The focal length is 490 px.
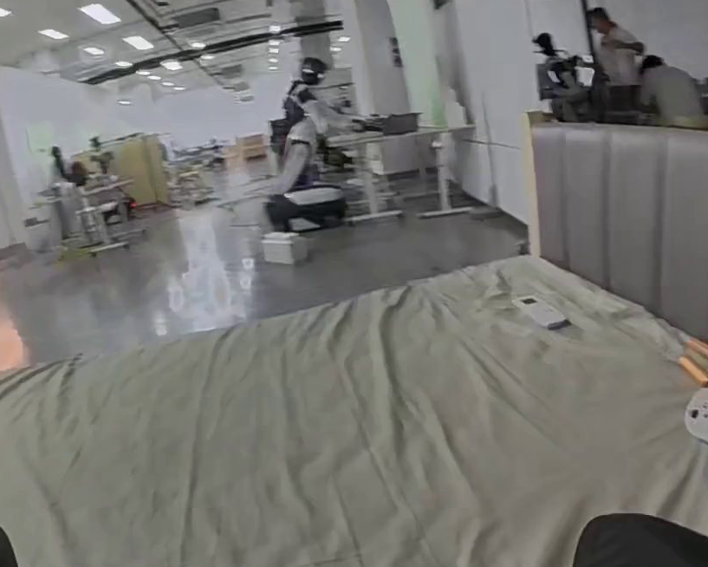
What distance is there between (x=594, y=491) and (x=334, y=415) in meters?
0.40

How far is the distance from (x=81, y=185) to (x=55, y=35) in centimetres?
281.4

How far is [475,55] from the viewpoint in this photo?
336.1 centimetres

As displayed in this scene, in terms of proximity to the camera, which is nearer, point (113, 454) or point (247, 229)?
point (113, 454)

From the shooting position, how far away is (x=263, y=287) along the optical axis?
3.06m

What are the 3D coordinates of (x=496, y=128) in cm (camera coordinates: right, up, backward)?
(104.6, 110.4, -336.0)

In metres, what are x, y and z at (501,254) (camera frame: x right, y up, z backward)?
(0.894, 0.174, -2.903)

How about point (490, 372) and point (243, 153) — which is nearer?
point (490, 372)

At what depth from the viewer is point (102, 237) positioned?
215.89 inches

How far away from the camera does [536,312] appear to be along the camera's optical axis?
37.98 inches

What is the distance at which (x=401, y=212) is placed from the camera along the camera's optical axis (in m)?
4.31

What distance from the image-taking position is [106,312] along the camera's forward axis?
318.9 centimetres

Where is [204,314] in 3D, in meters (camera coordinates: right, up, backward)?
(-0.886, -0.183, -2.817)

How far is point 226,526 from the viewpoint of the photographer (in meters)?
0.55

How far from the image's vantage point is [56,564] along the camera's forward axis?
1.556 feet

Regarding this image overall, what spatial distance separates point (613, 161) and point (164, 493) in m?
0.99

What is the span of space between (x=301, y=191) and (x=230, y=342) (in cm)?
331.8

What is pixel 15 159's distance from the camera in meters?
5.75

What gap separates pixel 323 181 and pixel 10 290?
347.4cm

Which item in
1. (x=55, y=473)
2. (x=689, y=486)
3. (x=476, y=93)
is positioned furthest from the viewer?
(x=476, y=93)

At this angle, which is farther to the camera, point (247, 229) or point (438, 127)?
point (247, 229)

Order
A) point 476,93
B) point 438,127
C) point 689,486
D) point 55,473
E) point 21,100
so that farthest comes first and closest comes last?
point 21,100 → point 438,127 → point 476,93 → point 55,473 → point 689,486

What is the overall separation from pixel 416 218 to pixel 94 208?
4.19 meters
